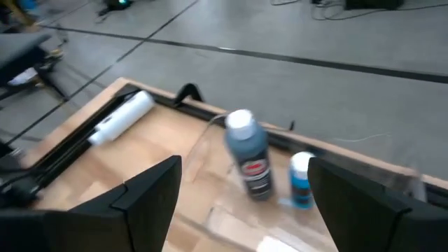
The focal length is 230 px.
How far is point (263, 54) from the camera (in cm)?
214.9
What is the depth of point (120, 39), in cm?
327.9
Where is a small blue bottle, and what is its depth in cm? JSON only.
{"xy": [301, 180], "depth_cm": 27.4}
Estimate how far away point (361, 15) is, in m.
2.165
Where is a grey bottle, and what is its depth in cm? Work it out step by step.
Pixel: (250, 157)
Opposite edges: (233, 158), (268, 152)
Span in pixels = √((268 - 233)² + (158 - 152)²) = 36 px
Actual span ≈ 4.4 cm
Depth = focal length × actual span / span in pixels = 230 × 4.4 / 36 = 28.1 cm
